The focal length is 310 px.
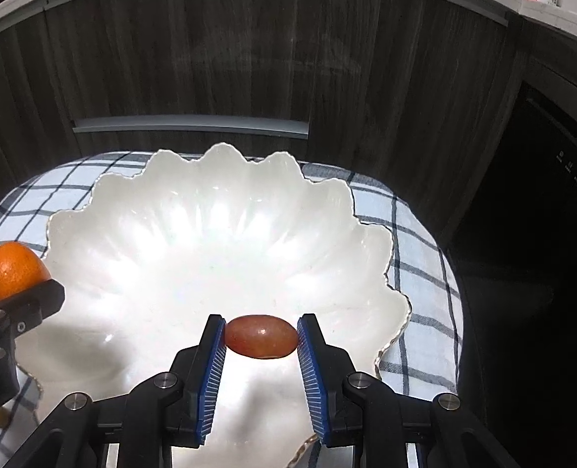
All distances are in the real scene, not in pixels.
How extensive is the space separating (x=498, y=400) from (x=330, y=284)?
487 millimetres

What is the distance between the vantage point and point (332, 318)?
0.225 metres

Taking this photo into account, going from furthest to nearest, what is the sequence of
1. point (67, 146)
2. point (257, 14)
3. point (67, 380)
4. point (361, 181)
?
point (67, 146)
point (257, 14)
point (361, 181)
point (67, 380)

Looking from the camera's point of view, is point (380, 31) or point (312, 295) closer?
point (312, 295)

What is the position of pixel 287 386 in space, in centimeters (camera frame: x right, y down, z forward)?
(0.1, 10.4, 19.2)

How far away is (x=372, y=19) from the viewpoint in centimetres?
41.8

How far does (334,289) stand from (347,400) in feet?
0.556

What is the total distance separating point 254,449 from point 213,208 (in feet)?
0.715

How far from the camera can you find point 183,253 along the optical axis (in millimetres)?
274

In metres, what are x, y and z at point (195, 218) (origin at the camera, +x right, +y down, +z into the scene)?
(-0.090, -0.015, 0.289)

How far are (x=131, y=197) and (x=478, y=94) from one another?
0.628 m

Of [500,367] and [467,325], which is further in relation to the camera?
[467,325]

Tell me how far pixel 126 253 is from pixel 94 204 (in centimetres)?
5.6

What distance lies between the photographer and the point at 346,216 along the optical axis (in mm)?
246

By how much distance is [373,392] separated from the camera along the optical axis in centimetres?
6.8

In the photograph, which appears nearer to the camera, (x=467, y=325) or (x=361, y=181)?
(x=361, y=181)

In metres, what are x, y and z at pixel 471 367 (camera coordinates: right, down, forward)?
(0.404, 0.282, 0.530)

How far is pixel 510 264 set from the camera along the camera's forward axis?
474mm

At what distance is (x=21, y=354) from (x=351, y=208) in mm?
271

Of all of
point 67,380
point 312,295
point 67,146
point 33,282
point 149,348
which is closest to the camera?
point 33,282

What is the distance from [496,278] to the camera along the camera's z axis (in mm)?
524

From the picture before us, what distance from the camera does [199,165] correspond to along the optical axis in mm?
287

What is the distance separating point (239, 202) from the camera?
0.290 m
